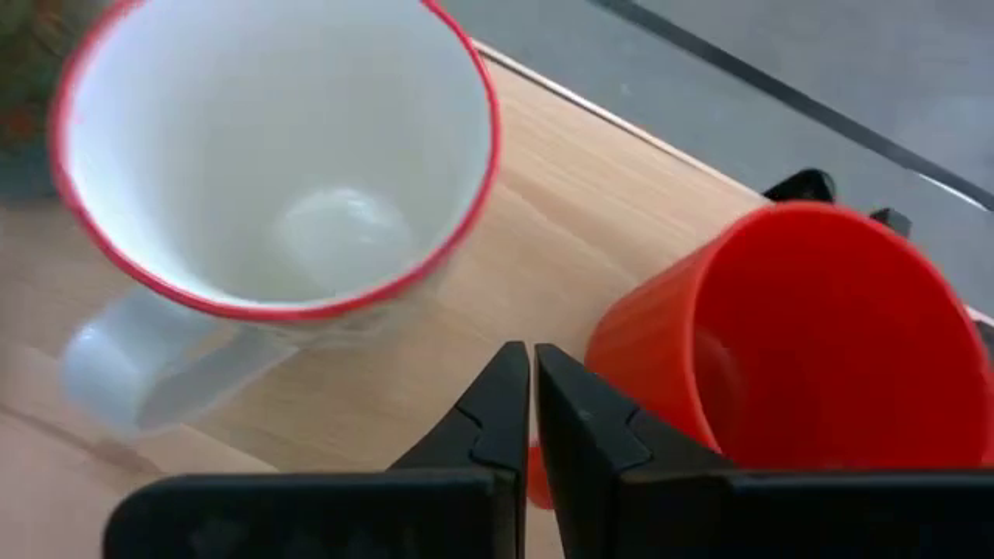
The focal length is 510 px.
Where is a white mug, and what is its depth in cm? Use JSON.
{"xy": [239, 83], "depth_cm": 12.1}
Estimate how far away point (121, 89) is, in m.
0.100
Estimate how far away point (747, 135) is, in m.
1.577
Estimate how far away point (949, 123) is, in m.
1.738
